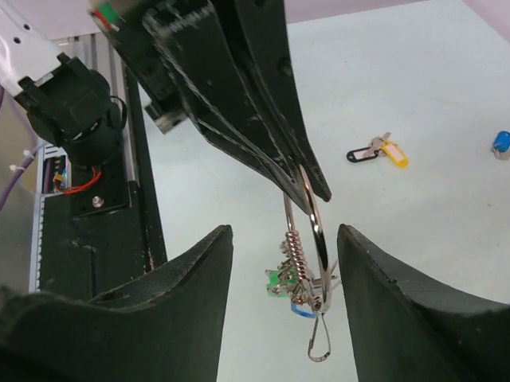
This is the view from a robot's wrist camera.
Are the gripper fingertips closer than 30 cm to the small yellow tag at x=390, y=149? No
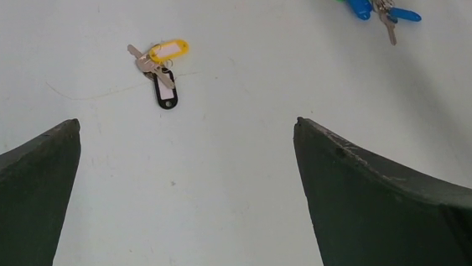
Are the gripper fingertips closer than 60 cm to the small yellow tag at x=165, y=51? Yes
